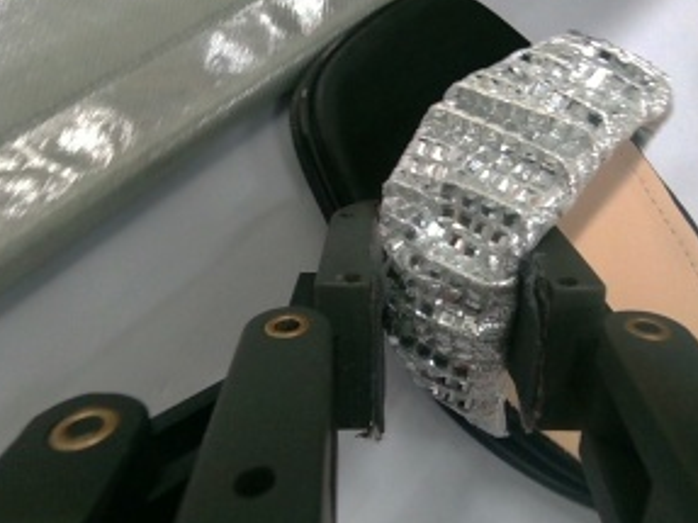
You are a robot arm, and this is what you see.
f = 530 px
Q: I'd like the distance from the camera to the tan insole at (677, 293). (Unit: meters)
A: 0.127 m
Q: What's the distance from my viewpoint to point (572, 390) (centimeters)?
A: 7.8 cm
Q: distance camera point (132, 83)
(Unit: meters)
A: 0.134 m
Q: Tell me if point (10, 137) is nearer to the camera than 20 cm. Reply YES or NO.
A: YES
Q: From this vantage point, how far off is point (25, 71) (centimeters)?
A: 13.1 cm
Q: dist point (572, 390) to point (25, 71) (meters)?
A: 0.138 m
